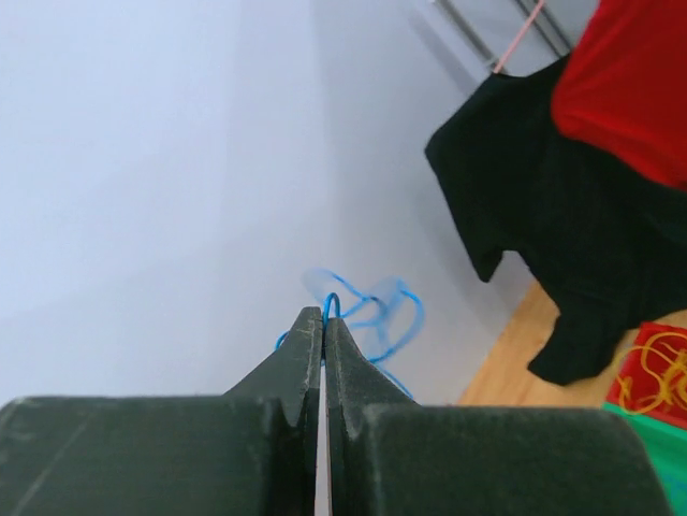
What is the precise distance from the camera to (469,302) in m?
0.86

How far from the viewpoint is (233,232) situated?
2.164 ft

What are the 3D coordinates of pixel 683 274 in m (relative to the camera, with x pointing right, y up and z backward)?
(0.485, -0.024, -0.673)

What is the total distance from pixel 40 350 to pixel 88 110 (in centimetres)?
30.9

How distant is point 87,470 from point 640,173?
74.5 cm

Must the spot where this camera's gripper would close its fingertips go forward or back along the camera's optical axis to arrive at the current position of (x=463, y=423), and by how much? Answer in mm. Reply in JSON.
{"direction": "back", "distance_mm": 115}

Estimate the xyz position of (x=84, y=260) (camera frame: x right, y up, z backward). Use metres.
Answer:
(-0.333, -0.003, -0.580)

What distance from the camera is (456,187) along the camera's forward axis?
0.65 metres

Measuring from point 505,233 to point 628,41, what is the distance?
0.27 metres

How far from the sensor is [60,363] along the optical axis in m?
0.58

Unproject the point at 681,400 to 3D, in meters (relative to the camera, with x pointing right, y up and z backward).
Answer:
(0.410, -0.173, -0.571)

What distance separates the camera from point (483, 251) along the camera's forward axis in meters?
0.69

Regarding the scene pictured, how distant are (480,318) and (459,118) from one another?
1.372ft

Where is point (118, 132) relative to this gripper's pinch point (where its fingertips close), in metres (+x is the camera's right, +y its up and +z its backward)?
(-0.281, 0.180, -0.431)

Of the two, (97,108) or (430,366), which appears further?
(430,366)

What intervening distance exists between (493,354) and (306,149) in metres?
0.52

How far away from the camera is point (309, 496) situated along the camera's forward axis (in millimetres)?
60

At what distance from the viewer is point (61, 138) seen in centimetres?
55.3

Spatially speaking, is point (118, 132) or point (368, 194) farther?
point (368, 194)

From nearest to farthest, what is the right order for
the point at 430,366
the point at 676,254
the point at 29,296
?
the point at 29,296 → the point at 676,254 → the point at 430,366

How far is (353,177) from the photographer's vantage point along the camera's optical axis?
0.73 m

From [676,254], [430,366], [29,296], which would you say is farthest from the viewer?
[430,366]

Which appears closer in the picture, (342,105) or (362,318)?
(342,105)

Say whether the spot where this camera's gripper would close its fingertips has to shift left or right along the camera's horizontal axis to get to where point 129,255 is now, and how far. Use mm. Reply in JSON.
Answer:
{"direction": "left", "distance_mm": 278}

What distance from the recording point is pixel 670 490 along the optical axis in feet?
1.82

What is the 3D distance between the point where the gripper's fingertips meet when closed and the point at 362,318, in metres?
0.63

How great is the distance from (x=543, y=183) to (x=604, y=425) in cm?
68.1
